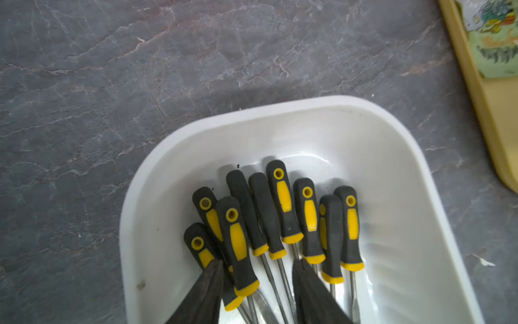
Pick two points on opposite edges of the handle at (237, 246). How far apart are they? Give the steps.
True size ≈ 1.4 cm
Edges: (226, 249), (247, 244)
Size in the image = √((247 - 226)² + (249 - 244)²) = 22 px
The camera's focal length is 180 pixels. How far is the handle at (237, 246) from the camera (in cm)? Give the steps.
Depth = focal length · true size / size in the image = 180 · 1.4 / 22 = 11.5 cm
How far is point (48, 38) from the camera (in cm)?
15.4
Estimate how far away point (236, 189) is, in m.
0.136
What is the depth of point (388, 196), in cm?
12.1
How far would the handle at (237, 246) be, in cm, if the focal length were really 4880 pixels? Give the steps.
Depth = focal length · true size / size in the image = 4880 · 1.4 / 22 = 310.5 cm
